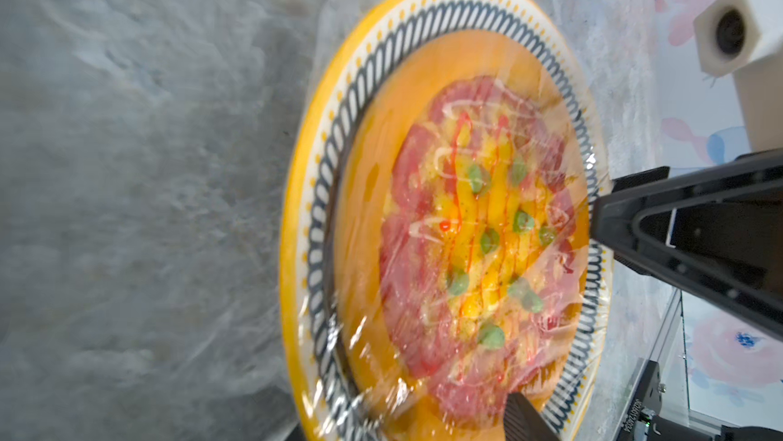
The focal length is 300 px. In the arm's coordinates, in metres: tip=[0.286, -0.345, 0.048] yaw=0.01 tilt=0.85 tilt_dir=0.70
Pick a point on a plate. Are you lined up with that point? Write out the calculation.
Plate: pixel (447, 3)
Spot straight below the gripper: (397, 386)
Offset right in the picture ≈ 0.012 m
Offset up in the picture ≈ 0.127 m
Picture right, in the arm's axes = (cos(yaw), sin(yaw)) = (cos(0.01), sin(0.01)) = (1.000, 0.010)
Picture up, in the arm's axes = (-sin(yaw), cos(yaw)) = (-0.010, 1.000)
Move = offset right × picture right + offset up × picture up = 0.012 × (1.000, 0.010) + 0.127 × (-0.010, 1.000) = (0.011, 0.127) m
Target = tip + move = (0.286, -0.345) + (0.011, 0.127) = (0.297, -0.218) m
Length of the move = √(0.011² + 0.127²) = 0.127 m
Lined up (within 0.02 m)? 0.127 ≥ 0.02, so no
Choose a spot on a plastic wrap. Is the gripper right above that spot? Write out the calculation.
Plastic wrap: pixel (447, 275)
Spot straight below the gripper: (397, 386)
Offset right in the picture ≈ 0.022 m
Offset up in the picture ≈ 0.035 m
Picture right, in the arm's axes = (cos(yaw), sin(yaw)) = (cos(0.01), sin(0.01)) = (1.000, 0.010)
Picture up, in the arm's axes = (-sin(yaw), cos(yaw)) = (-0.010, 1.000)
Move = offset right × picture right + offset up × picture up = 0.022 × (1.000, 0.010) + 0.035 × (-0.010, 1.000) = (0.022, 0.035) m
Target = tip + move = (0.286, -0.345) + (0.022, 0.035) = (0.308, -0.310) m
Length of the move = √(0.022² + 0.035²) = 0.041 m
Lined up (within 0.02 m)? 0.041 ≥ 0.02, so no
